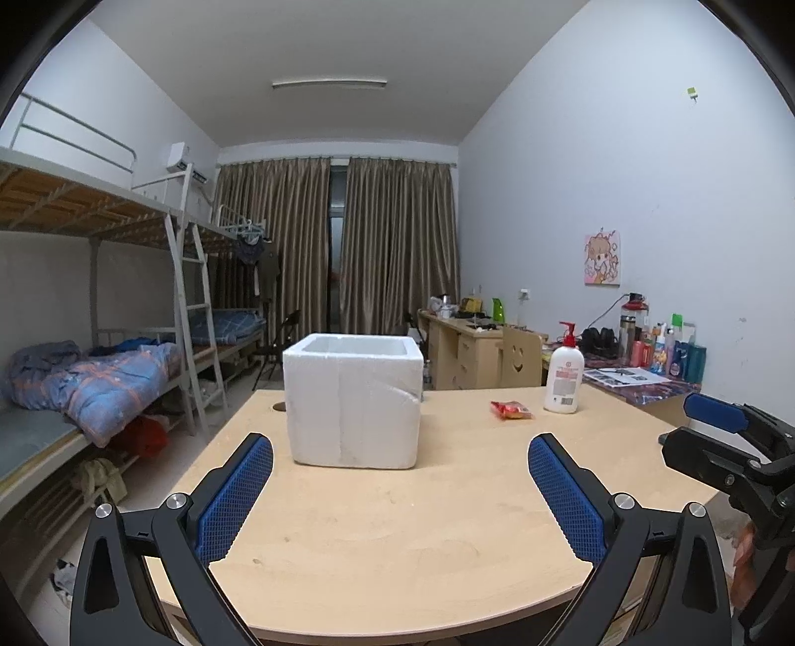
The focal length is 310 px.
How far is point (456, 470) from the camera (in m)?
0.398
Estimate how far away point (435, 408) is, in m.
0.630
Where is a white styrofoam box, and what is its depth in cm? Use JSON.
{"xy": [352, 389], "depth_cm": 37.1}
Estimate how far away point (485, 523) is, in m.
0.287
